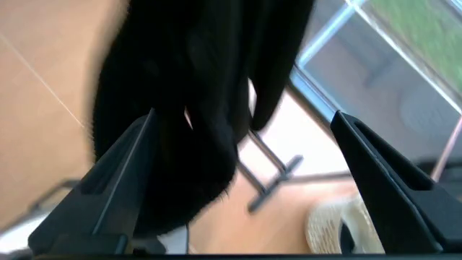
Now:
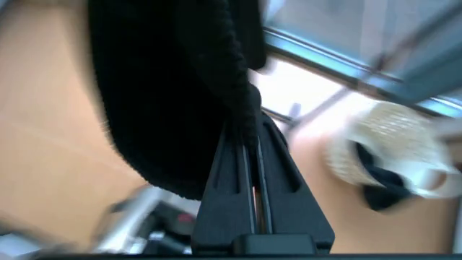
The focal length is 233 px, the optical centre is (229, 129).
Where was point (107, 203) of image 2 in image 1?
[66, 174]
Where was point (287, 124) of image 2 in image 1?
[281, 174]
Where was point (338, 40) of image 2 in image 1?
[364, 115]
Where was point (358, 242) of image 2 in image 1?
out of view
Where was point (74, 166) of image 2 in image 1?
[51, 121]
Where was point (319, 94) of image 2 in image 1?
[324, 158]
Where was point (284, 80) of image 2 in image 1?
[296, 129]
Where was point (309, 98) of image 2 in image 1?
[313, 157]
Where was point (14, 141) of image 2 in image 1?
[2, 68]
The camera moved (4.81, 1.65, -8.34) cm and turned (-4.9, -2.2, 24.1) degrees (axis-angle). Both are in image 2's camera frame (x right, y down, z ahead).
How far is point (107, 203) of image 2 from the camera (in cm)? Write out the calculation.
Match in image 1: (66, 174)
Lens distortion: small
Without the rotation = (66, 174) rotated by (4.9, 2.2, -24.1) degrees = (109, 211)
Disparity in y = 211 − 203 = 8 px, too small to triangulate
Depth by eye ≈ 114.2 cm
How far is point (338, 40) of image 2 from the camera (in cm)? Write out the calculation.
Match in image 1: (364, 115)
Lens distortion: small
Without the rotation = (364, 115) rotated by (4.9, 2.2, -24.1) degrees = (356, 37)
Disparity in x = 356 − 338 = 18 px
Pixels from centre = 356 − 229 = 127 px
Depth = (focal length × move right − pixels from centre × move ahead) ÷ disparity = (233 × 4.81 − 127 × (-8.34)) ÷ 18 = (1120.73 − (-1059.18)) ÷ 18 = 2179.91 ÷ 18 = 121.1 cm
